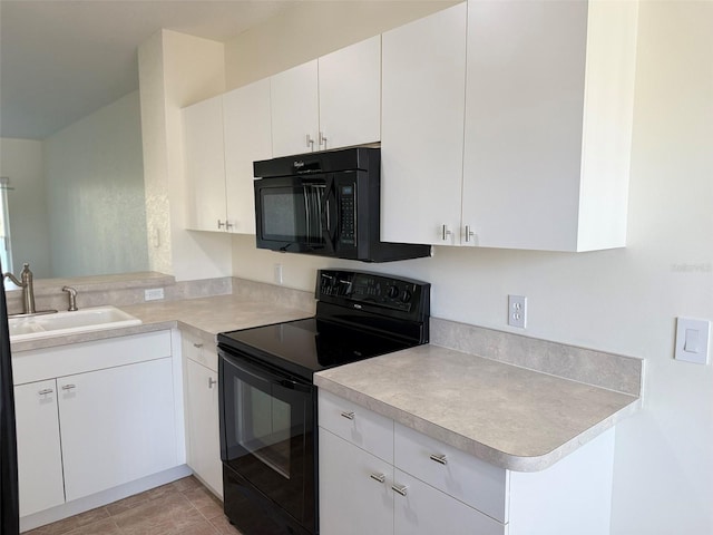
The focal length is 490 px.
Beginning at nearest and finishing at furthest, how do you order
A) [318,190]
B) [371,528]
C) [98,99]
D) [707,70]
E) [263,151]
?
[707,70]
[371,528]
[318,190]
[263,151]
[98,99]

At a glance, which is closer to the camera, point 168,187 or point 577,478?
point 577,478

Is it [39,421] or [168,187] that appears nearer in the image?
[39,421]

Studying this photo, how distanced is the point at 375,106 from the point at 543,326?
0.95 metres

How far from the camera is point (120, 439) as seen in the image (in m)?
2.39

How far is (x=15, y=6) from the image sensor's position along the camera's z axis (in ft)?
7.99

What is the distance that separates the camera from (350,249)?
1.78m

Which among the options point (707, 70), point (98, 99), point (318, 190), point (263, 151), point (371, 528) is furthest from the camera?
point (98, 99)

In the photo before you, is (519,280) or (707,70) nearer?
(707,70)

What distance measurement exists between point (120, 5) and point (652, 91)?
2.47m

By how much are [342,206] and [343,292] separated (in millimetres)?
604

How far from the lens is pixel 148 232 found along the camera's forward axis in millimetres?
3266

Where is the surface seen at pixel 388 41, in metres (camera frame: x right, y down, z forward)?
(0.11, -0.77, 1.67)

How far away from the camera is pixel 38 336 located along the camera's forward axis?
214cm

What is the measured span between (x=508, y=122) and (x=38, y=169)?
7.69 metres

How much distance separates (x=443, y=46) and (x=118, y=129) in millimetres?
4083

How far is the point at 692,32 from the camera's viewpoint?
1.27 meters

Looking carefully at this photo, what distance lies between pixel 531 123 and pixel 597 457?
98 cm

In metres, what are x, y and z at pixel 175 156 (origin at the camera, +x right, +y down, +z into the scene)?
(-1.10, -0.68, 2.98)

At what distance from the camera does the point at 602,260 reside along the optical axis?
4.87 ft

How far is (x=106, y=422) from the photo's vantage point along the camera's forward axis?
235cm

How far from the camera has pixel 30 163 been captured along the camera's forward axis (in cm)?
702

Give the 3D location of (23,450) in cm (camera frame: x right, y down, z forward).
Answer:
(-145, 80, 214)
